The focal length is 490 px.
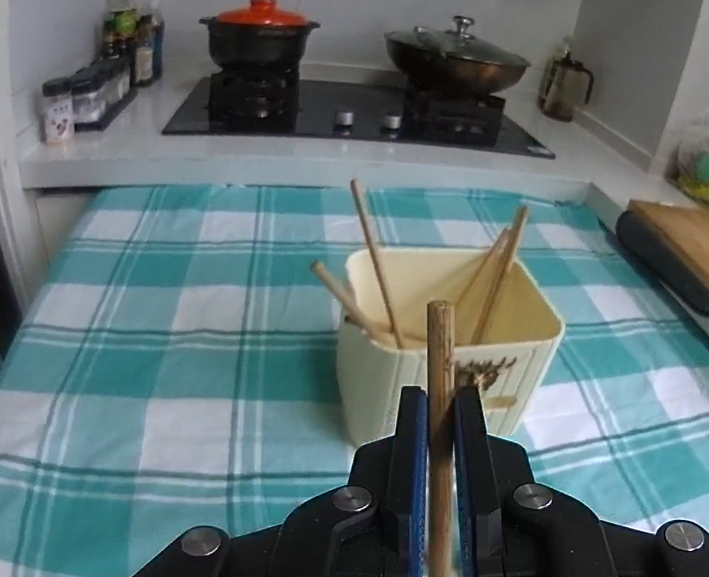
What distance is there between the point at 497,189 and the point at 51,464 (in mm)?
769

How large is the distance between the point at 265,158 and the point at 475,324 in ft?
1.505

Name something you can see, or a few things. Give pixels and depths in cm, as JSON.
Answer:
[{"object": "checked tablecloth", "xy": [139, 386], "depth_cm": 42.3}, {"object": "thin wooden chopstick", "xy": [439, 465], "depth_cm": 10.9}]

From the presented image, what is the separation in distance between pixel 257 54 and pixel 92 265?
0.524m

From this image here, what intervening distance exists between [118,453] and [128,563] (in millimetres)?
99

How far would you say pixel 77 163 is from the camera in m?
0.685

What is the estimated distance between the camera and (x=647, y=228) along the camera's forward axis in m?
0.665

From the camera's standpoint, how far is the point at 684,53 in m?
0.770

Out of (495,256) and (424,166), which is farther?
(424,166)

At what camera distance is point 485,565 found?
0.062 metres

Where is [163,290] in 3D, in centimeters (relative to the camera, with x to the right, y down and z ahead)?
(-22.3, 0.3, 53.8)

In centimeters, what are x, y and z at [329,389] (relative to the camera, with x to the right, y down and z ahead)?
(-2.4, 9.4, 45.0)

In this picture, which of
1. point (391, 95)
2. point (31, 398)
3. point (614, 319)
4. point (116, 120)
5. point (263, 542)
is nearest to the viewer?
point (263, 542)

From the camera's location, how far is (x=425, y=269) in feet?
1.422

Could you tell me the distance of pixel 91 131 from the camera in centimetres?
77.2

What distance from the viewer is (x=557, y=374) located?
1.590 feet

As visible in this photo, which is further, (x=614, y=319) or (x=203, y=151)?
(x=203, y=151)

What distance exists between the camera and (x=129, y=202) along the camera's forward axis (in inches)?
26.92
